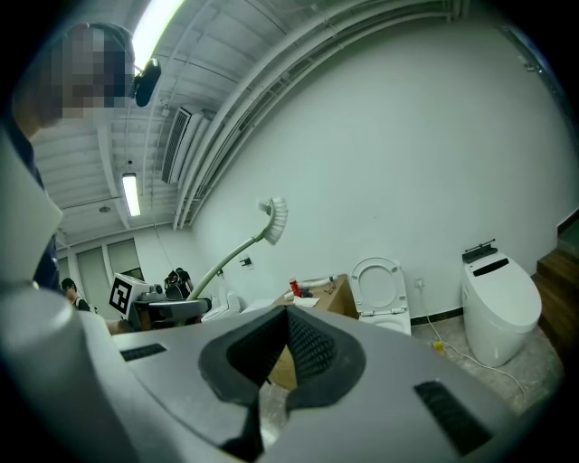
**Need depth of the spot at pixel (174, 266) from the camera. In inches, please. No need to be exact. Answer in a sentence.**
In this image, the depth of the spot at pixel (174, 266) is roughly 104 inches.

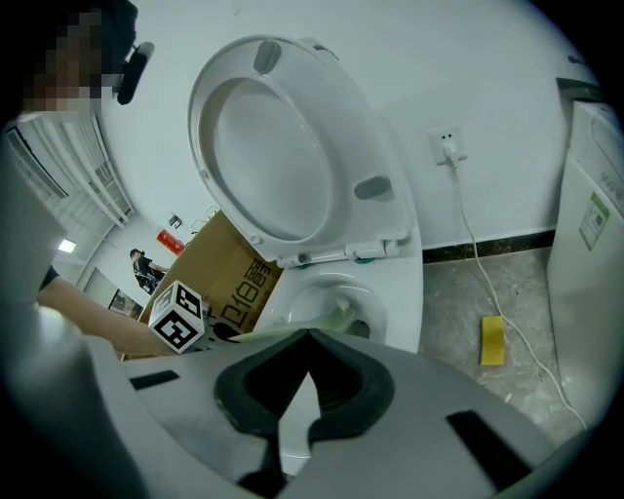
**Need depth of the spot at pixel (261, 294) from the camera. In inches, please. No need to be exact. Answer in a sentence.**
In this image, the depth of the spot at pixel (261, 294) is roughly 19 inches.

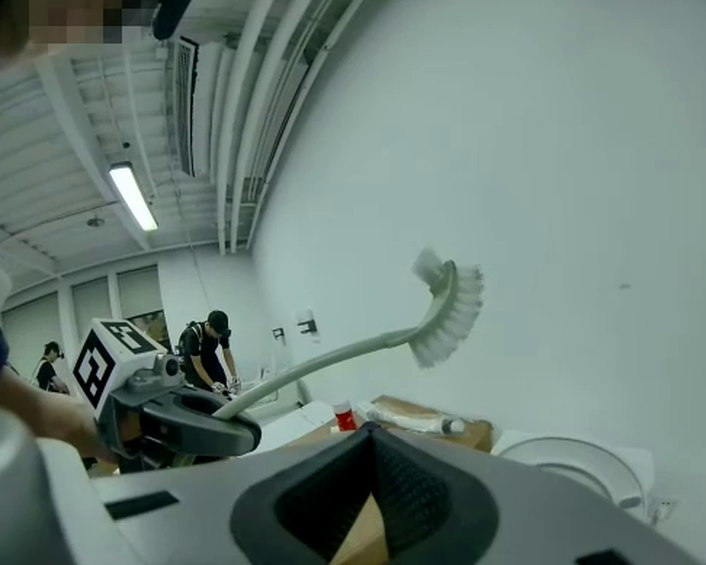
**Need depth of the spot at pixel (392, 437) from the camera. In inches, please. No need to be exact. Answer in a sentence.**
In this image, the depth of the spot at pixel (392, 437) is roughly 3 inches.

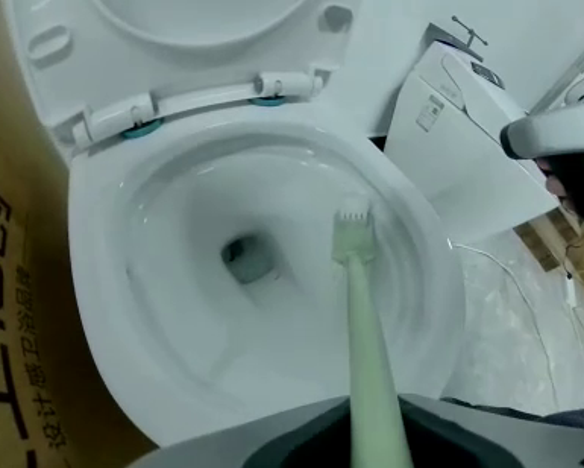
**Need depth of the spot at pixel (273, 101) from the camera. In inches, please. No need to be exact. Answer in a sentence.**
In this image, the depth of the spot at pixel (273, 101) is roughly 12 inches.

